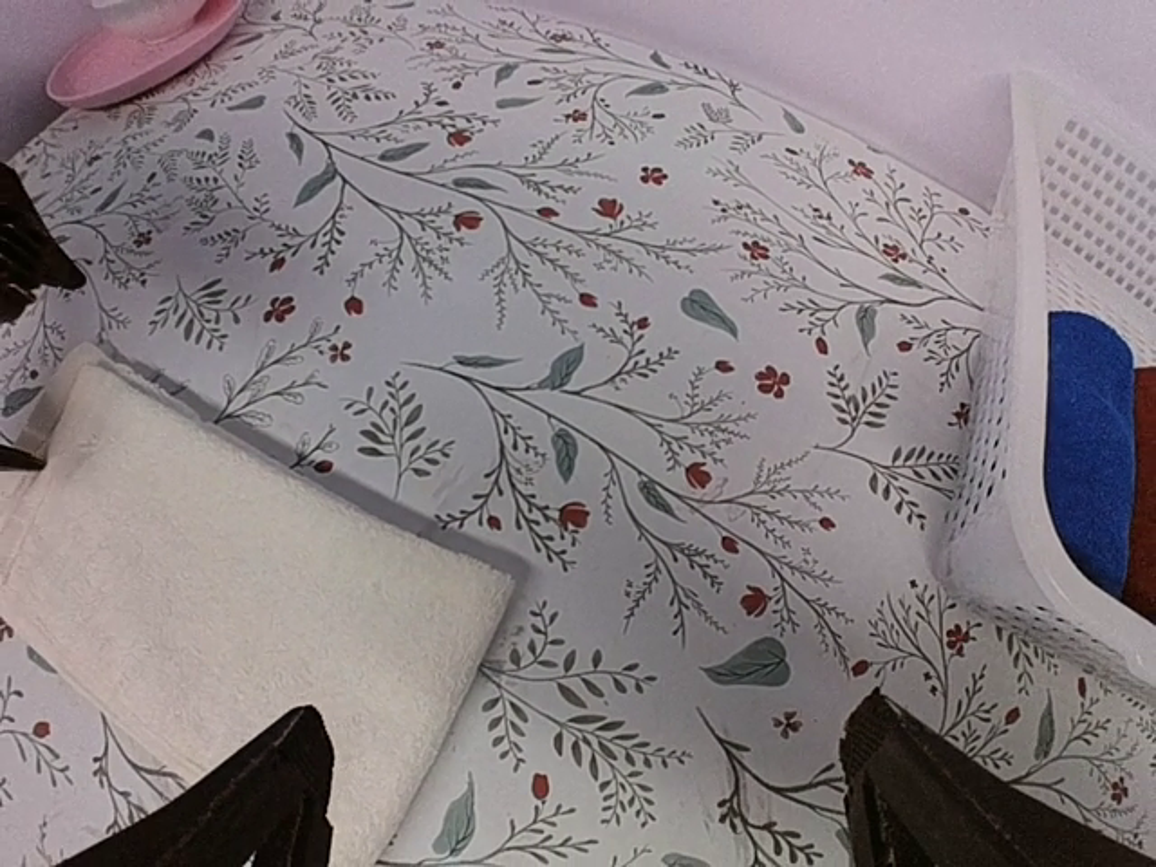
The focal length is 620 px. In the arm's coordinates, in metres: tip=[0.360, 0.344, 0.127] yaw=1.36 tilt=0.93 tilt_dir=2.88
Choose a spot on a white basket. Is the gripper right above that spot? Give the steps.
White basket: pixel (1073, 230)
Where the gripper would land: (567, 736)
Error right in the image: about 0.344 m
Error up in the image: about 0.260 m
Image right, in the arm's axes = (cos(yaw), sin(yaw)) = (cos(1.36), sin(1.36)) = (0.209, 0.978)
Image up, in the arm's axes = (-sin(yaw), cos(yaw)) = (-0.978, 0.209)
Move = error right * image right + error up * image up = 0.344 * (0.209, 0.978) + 0.260 * (-0.978, 0.209) = (-0.182, 0.391) m
Target = tip + move = (0.360, 0.344) + (-0.182, 0.391) = (0.178, 0.735) m
Length of the move = sqrt((-0.182)^2 + 0.391^2) = 0.431 m
Lined up (within 0.02 m)? 0.431 >= 0.02, so no
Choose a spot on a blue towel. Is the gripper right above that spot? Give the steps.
Blue towel: pixel (1090, 452)
Where the gripper would land: (567, 736)
Error right in the image: about 0.212 m
Error up in the image: about 0.079 m
Image right, in the arm's axes = (cos(yaw), sin(yaw)) = (cos(1.36), sin(1.36)) = (0.209, 0.978)
Image up, in the arm's axes = (-sin(yaw), cos(yaw)) = (-0.978, 0.209)
Move = error right * image right + error up * image up = 0.212 * (0.209, 0.978) + 0.079 * (-0.978, 0.209) = (-0.033, 0.224) m
Target = tip + move = (0.360, 0.344) + (-0.033, 0.224) = (0.327, 0.568) m
Length of the move = sqrt((-0.033)^2 + 0.224^2) = 0.226 m
Lined up (within 0.02 m)? 0.226 >= 0.02, so no
